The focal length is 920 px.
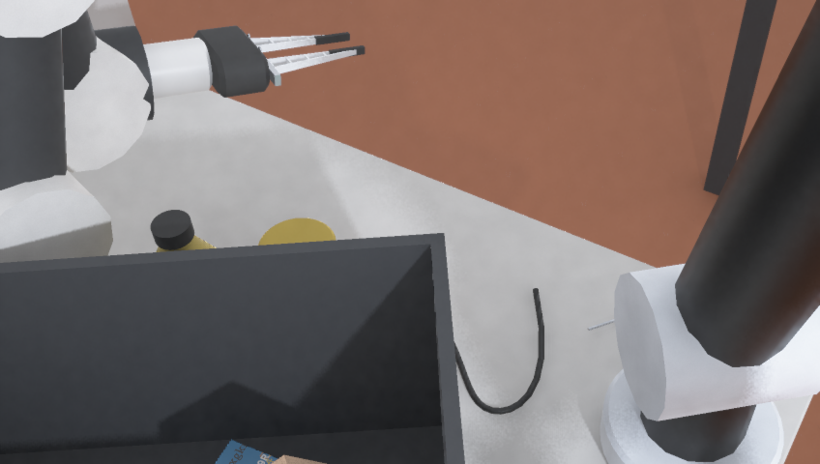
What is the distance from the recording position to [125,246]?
93.7cm

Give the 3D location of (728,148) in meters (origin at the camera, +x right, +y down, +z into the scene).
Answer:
(0.744, -0.195, 2.151)

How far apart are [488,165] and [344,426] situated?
5.522 feet

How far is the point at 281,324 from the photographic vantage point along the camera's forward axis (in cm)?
66.2

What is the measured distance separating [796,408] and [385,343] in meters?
0.350

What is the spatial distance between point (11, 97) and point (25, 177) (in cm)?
6.4

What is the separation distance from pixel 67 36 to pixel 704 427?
0.538 metres

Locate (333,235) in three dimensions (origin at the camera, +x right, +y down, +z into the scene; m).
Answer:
(-0.063, 0.003, 0.751)

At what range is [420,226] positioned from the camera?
36.73 inches

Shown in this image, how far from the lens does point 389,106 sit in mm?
2589

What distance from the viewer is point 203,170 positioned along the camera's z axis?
1014 mm

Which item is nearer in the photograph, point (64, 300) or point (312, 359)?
point (64, 300)

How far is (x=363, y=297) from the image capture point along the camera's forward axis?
0.644 meters

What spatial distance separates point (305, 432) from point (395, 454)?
0.079 m

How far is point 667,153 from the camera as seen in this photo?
238.2 centimetres

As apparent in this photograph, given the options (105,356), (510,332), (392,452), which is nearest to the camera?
(105,356)

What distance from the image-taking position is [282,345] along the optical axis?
67.9cm

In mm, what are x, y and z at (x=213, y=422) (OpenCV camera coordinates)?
(-160, 155, 747)

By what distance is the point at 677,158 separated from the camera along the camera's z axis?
2.367 m

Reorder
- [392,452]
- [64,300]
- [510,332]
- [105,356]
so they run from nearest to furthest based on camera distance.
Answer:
[64,300] → [105,356] → [392,452] → [510,332]

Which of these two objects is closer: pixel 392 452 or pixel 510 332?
pixel 392 452

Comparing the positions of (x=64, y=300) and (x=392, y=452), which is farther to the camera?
(x=392, y=452)

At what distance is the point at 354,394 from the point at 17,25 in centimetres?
36.0
